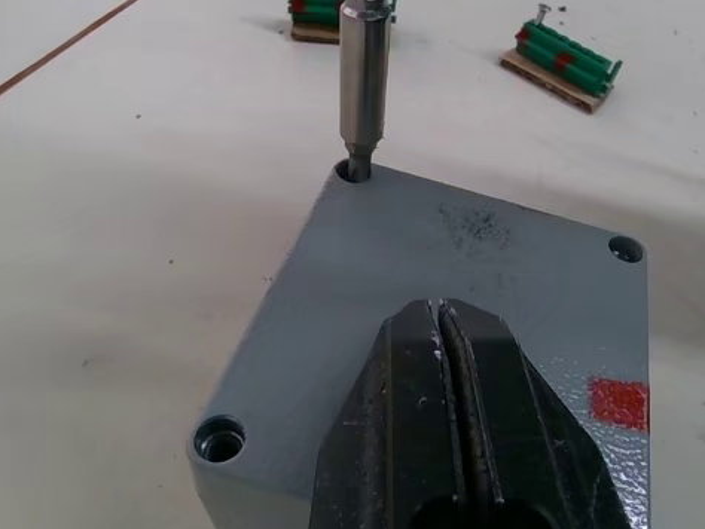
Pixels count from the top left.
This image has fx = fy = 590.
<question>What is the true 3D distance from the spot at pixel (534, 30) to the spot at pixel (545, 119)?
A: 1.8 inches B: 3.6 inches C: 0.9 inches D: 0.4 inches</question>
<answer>A</answer>
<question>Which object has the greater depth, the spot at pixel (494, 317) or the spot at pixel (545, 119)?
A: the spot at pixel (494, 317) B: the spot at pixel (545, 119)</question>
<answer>B</answer>
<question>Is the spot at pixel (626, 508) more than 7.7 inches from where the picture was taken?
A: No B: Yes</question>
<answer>A</answer>
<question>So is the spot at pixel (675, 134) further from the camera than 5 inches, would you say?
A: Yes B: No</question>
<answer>A</answer>
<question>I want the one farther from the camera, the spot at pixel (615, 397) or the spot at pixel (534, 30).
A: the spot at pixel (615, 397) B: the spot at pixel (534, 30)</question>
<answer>B</answer>
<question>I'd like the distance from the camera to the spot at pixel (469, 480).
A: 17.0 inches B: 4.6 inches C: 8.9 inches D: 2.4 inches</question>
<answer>D</answer>
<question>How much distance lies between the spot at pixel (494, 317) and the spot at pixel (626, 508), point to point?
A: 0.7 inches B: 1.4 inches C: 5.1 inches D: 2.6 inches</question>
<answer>B</answer>
